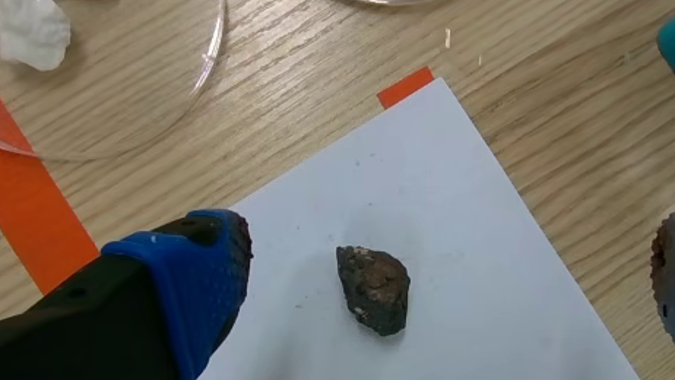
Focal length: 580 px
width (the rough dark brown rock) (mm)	18
